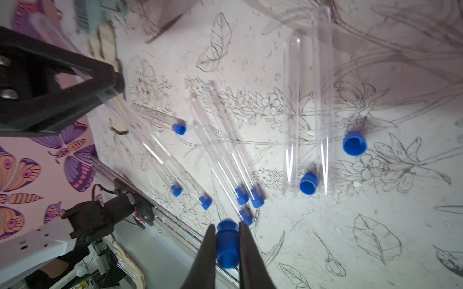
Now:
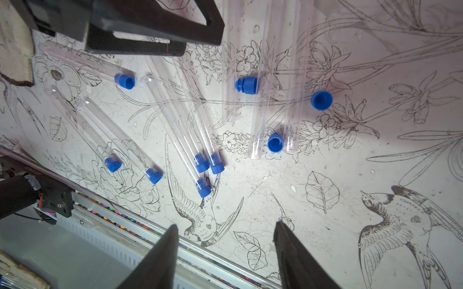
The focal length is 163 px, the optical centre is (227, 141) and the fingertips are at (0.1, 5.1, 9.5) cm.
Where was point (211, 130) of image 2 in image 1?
[248, 166]
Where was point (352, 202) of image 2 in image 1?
[422, 258]
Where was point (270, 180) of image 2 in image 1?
[311, 218]
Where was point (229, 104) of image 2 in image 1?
[260, 144]
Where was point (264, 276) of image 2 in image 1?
out of view
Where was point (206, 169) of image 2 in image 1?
[246, 201]
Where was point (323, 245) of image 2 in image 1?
out of view
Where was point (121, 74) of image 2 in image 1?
[176, 124]
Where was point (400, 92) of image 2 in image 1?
out of view
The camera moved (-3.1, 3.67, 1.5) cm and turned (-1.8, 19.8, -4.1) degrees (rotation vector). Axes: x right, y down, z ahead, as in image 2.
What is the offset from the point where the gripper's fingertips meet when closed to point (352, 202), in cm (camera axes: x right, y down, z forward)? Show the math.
In image 1: (422, 258)
Lens distortion: small
Without the rotation = (422, 258) rotated by (1.8, -19.8, 4.1) degrees = (315, 231)
Shift in x = 315 - 352 = -37 px
Pixels from centre = 315 - 227 = 88 px
Depth = (focal length * move right - pixels from centre * move ahead) / shift = (163 * (-3.1) - 88 * 1.5) / (-37) = (-505.3 - 132) / (-37) = -637.3 / (-37) = 17.2 cm
Right of the camera ~ 13.2 cm
Down from the camera ~ 6.0 cm
Offset = (right, down, depth) - fingertips = (13.2, 6.0, 17.2) - (0.1, 5.1, 9.5) = (13.1, 0.9, 7.7) cm
If I closed now, would that point be between the fingertips? no
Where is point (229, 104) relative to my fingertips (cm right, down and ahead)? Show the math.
In image 1: (260, 144)
Lens distortion: small, but non-square pixels can throw off triangulation
Estimated depth ~ 18.4 cm
Right of the camera ~ 0.2 cm
Down from the camera ~ -3.9 cm
Offset = (right, down, depth) - fingertips = (0.2, -3.9, 18.4) - (0.1, 5.1, 9.5) = (0.1, -9.0, 8.9) cm
If I closed now, would that point be between the fingertips? no
